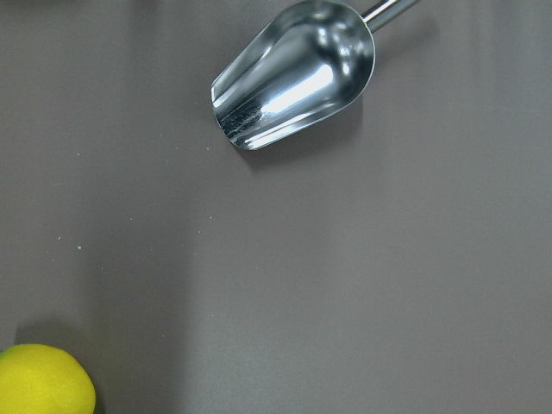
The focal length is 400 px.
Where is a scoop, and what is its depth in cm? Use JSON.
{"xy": [297, 78], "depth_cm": 34.6}
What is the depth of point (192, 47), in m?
0.366
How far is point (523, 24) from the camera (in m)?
0.382
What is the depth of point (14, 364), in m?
0.299
